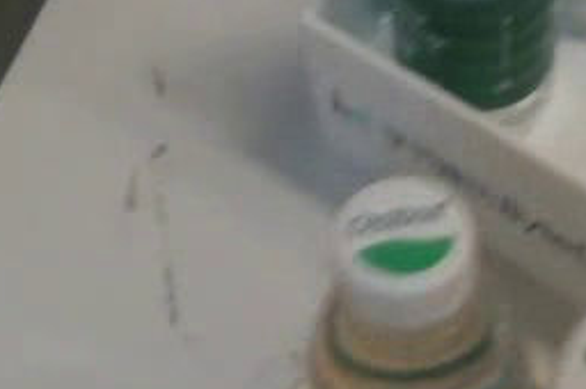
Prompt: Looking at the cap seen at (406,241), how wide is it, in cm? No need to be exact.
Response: 3

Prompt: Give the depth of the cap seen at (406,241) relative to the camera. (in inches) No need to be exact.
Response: 12

